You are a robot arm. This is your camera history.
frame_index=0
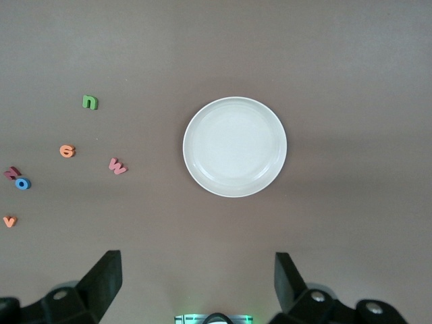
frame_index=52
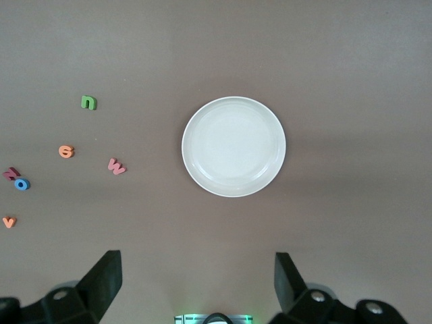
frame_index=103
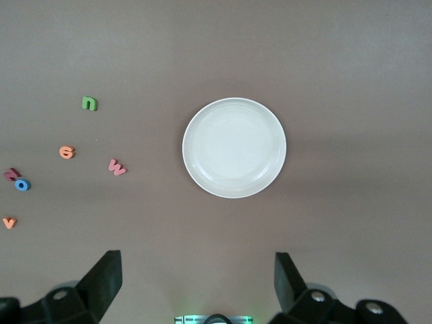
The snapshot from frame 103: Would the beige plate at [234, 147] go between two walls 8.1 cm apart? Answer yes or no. No
